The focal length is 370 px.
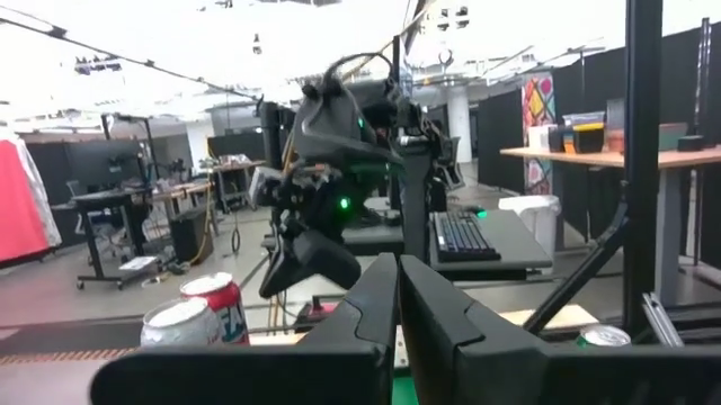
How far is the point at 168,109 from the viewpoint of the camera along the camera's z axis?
505.3 centimetres

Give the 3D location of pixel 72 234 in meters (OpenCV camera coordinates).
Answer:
(-3.706, 0.366, 4.597)

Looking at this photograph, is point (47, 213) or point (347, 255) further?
point (47, 213)

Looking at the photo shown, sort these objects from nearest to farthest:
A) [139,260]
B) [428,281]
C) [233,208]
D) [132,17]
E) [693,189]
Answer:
[428,281] < [693,189] < [132,17] < [139,260] < [233,208]

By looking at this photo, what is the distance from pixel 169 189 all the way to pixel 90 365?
2206 mm

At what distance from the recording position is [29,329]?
9.164 feet

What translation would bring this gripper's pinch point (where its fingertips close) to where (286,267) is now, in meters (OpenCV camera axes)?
(-0.090, 0.044, 0.268)

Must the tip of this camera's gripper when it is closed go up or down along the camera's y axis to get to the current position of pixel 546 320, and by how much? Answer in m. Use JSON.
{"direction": "down", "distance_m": 0.171}

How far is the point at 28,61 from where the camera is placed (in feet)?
14.003

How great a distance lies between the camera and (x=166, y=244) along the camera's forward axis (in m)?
4.234

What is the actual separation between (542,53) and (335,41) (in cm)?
260.9

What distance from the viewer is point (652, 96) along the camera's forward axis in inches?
20.95

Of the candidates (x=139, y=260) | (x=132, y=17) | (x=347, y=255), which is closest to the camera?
(x=347, y=255)

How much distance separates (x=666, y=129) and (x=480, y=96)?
3.110 metres

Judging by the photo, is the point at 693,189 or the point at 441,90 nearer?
the point at 693,189

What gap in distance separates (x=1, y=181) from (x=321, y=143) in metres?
5.238

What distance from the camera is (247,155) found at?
526.7cm

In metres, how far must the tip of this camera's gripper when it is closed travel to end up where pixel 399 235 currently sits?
0.870

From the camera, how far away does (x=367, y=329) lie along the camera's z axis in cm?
6.2

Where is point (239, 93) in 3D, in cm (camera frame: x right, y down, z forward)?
(-166.7, -150.2, 487.5)

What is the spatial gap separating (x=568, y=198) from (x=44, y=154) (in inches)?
219.13

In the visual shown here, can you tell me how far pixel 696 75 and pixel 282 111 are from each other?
2.811 m

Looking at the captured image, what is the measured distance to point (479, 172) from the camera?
5346 millimetres

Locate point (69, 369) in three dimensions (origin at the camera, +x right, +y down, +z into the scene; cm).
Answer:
(-181.4, 101.0, 222.5)

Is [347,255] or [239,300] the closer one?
[347,255]

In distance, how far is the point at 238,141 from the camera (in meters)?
5.206

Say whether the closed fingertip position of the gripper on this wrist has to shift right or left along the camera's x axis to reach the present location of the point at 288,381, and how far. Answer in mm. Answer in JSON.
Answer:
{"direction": "left", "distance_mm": 17}
